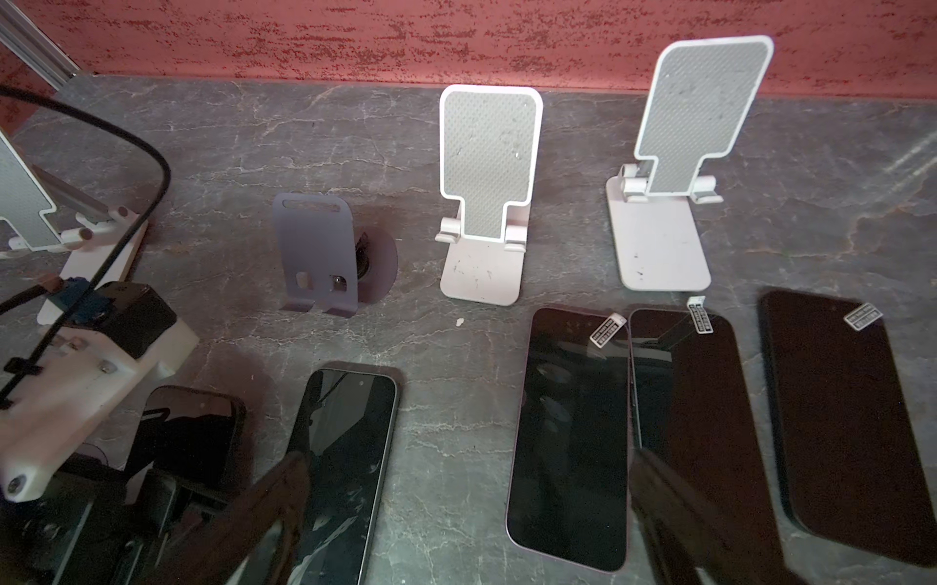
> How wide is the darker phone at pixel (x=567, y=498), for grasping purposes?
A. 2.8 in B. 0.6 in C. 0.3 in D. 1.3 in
A. 2.8 in
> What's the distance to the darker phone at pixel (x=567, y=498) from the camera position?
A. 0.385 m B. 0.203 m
B. 0.203 m
